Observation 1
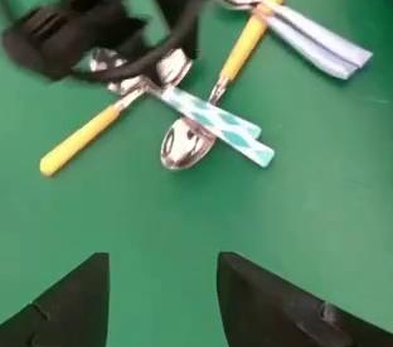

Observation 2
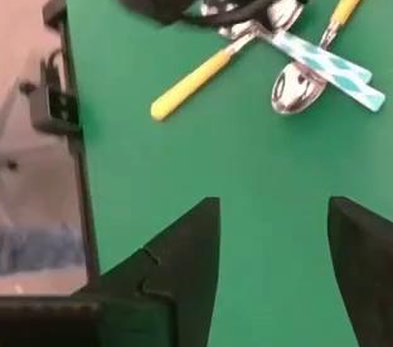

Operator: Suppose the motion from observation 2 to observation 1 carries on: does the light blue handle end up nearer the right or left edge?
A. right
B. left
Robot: B
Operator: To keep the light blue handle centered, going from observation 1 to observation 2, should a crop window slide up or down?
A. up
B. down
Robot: A
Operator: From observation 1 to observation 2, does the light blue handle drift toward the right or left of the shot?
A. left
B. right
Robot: B
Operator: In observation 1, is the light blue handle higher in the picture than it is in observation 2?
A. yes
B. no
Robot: B
